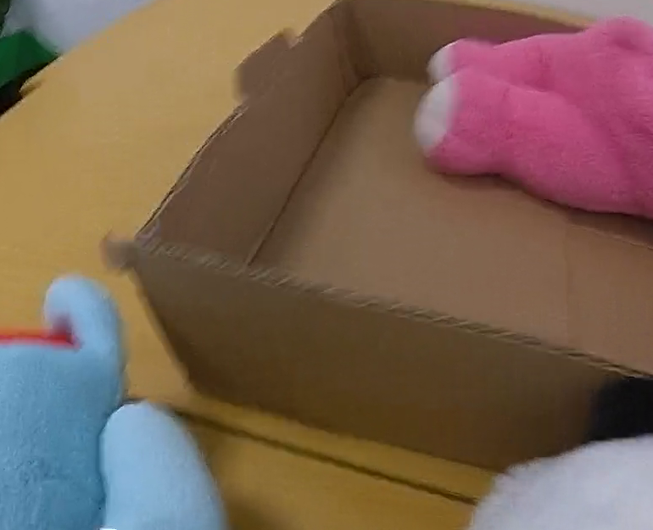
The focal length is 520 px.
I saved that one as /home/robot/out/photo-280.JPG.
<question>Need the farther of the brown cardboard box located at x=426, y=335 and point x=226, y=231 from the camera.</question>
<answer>point x=226, y=231</answer>
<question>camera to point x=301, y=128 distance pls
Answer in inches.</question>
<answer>12.9</answer>
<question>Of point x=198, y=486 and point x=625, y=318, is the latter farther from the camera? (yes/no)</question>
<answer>yes</answer>
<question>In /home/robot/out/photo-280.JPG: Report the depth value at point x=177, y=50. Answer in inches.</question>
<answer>23.1</answer>
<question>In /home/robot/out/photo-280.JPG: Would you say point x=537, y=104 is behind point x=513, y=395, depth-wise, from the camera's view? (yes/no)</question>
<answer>yes</answer>
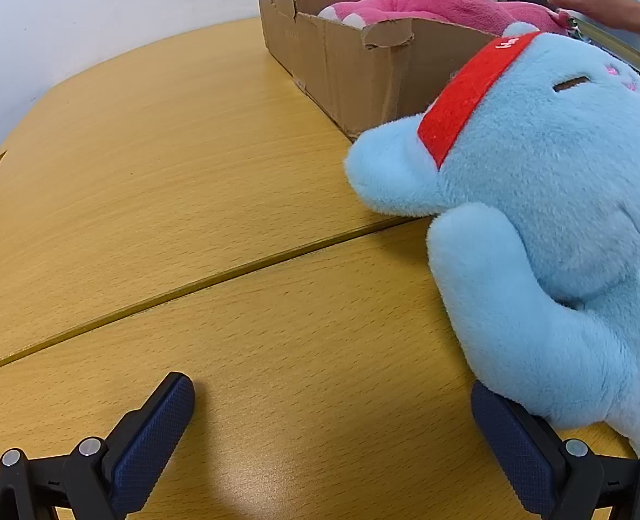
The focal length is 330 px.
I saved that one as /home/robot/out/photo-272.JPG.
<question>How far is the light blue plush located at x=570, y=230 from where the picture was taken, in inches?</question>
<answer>2.6</answer>
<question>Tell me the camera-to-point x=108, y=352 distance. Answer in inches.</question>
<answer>4.8</answer>
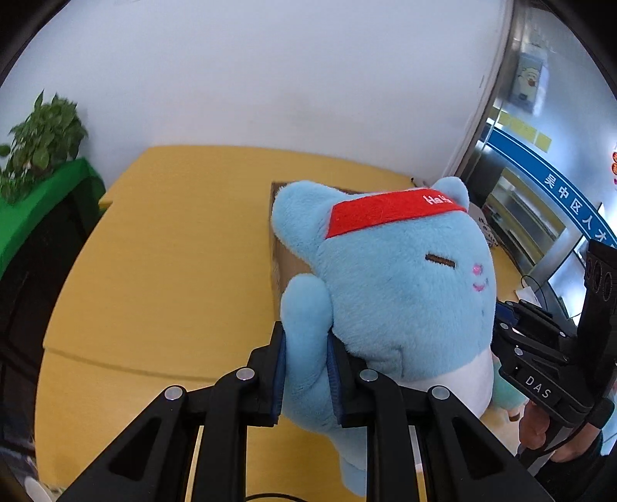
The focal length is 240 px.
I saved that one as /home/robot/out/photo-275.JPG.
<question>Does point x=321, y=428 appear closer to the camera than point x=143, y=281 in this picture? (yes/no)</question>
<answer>yes</answer>
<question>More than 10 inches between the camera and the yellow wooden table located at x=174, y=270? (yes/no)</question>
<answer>yes</answer>
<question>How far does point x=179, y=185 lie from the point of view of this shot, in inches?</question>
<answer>20.4</answer>
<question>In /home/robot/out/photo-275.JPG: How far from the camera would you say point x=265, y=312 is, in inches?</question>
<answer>13.0</answer>
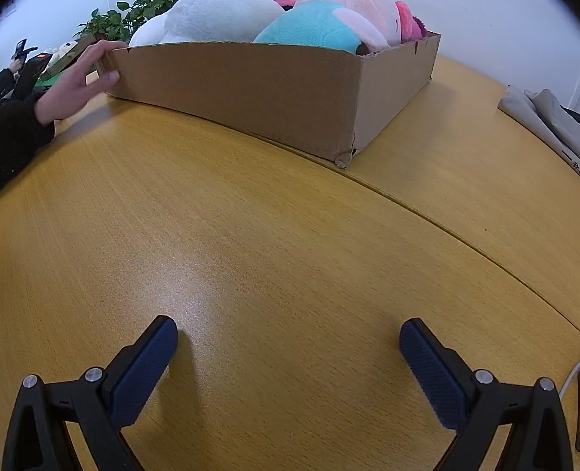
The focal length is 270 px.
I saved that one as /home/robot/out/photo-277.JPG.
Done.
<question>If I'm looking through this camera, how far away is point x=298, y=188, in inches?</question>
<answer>6.5</answer>
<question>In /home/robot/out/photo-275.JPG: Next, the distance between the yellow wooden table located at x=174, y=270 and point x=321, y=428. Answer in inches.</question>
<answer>13.3</answer>
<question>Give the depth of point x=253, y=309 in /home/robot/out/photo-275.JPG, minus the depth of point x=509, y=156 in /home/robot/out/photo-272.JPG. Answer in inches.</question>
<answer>10.0</answer>
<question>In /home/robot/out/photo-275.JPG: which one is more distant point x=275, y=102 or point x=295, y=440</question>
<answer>point x=275, y=102</answer>
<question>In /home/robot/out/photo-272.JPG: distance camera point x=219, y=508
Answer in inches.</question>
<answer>3.3</answer>
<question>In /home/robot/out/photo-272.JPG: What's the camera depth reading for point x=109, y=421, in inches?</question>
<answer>4.0</answer>
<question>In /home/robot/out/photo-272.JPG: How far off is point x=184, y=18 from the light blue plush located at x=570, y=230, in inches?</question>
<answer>34.9</answer>
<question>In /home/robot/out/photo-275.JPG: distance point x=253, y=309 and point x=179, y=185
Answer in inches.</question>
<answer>16.1</answer>
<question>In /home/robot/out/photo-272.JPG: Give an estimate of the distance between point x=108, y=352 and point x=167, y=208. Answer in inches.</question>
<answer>3.6</answer>
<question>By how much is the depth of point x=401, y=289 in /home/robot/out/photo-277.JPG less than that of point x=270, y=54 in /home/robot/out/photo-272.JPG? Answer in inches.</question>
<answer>10.1</answer>
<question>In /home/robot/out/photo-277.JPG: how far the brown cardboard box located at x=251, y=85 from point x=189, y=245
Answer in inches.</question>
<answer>4.7</answer>
